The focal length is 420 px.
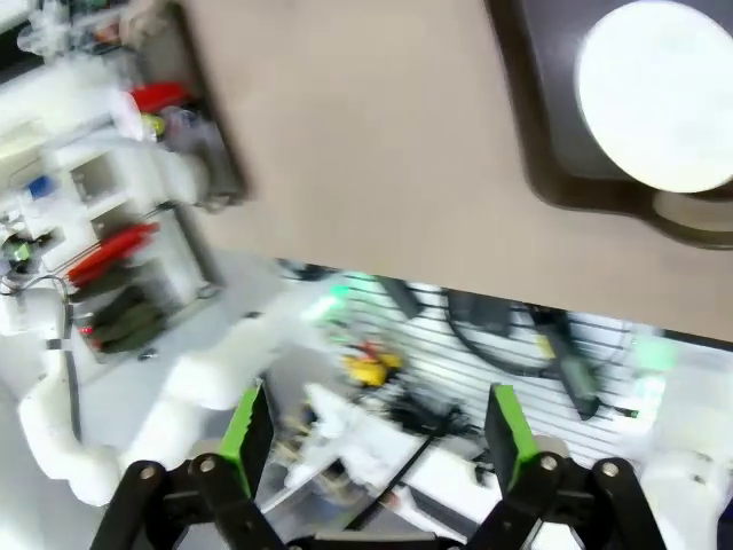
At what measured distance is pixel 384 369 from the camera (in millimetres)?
912

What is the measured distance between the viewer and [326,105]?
44.8 cm

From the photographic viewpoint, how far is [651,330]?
17.86 inches

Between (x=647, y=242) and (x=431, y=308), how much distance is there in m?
0.494

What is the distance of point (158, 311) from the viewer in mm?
4131

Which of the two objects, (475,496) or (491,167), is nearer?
(491,167)

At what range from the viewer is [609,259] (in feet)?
1.040

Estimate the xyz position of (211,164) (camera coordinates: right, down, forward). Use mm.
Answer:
(-292, -217, 696)

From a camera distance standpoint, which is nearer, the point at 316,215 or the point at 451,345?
the point at 316,215

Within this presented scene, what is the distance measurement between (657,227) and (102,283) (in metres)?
4.436

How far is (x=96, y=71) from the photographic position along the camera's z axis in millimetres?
2889

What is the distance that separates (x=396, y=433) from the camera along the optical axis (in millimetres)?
1033

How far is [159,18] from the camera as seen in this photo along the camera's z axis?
562mm

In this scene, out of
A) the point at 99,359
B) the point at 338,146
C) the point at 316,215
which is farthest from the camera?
the point at 99,359

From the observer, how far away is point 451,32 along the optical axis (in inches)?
11.84

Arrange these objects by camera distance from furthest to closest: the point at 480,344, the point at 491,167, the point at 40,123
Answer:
1. the point at 40,123
2. the point at 480,344
3. the point at 491,167

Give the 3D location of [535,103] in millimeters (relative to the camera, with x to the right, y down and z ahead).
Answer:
(126, -139, 282)

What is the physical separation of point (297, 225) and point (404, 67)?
0.339 metres

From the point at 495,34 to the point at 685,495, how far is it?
0.586 meters

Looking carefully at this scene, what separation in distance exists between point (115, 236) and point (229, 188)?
3.765 meters

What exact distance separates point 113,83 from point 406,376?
3906 mm

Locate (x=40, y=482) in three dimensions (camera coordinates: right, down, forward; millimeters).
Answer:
(-3084, 1850, 2640)

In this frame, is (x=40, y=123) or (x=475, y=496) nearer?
(x=475, y=496)
